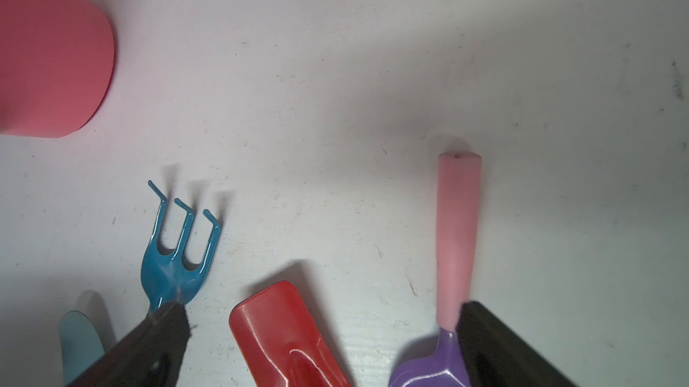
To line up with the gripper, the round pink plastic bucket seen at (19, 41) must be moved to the right in this image.
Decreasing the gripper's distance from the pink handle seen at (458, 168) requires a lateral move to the right.
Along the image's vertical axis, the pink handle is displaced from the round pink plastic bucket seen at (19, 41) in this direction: down.
